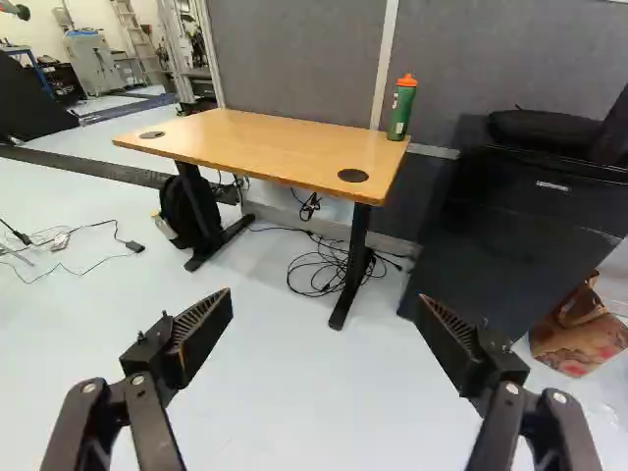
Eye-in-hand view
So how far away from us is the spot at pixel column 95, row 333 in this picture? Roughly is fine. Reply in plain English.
I'd say 39 inches.
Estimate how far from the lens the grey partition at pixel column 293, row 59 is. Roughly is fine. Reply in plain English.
The depth is 40 inches.
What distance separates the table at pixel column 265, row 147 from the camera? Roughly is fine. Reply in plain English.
34 inches.
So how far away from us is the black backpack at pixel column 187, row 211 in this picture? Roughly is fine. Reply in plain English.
Maybe 49 inches.
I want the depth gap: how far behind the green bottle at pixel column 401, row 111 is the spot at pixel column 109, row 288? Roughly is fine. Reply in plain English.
Roughly 12 inches farther from the camera.
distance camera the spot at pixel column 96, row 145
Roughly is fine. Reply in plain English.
That's 109 inches.
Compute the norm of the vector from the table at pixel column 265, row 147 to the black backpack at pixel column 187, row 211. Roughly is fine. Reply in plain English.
Just about 26 inches.
